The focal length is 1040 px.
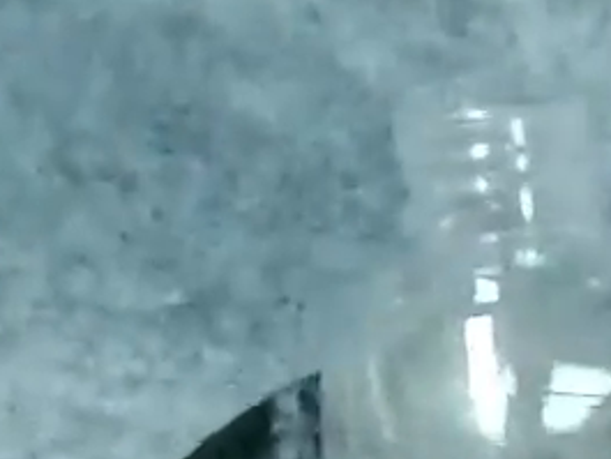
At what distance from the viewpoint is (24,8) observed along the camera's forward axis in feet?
0.388

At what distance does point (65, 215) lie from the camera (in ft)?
0.416

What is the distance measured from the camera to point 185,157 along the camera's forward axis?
122mm

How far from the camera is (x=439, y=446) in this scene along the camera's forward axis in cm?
12.0

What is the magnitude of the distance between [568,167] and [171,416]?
59 mm

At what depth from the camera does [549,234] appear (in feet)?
0.373

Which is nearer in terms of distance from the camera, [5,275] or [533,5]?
[533,5]

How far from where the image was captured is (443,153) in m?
0.117

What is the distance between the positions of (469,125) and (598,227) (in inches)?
0.74

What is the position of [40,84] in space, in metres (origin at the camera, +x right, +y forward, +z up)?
(-0.029, 0.121, 0.016)

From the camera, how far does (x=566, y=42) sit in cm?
11.1

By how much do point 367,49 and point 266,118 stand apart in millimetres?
14

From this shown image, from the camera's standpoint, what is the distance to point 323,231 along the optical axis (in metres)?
0.123

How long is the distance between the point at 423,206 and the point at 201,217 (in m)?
0.026

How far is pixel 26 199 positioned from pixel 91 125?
1.2 cm

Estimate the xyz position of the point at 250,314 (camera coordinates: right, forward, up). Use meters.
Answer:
(-0.007, 0.128, -0.010)

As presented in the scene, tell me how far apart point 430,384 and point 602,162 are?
0.106 ft

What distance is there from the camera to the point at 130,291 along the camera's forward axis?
129 millimetres

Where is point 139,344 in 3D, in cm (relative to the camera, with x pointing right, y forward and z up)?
(-2.0, 13.2, -1.4)
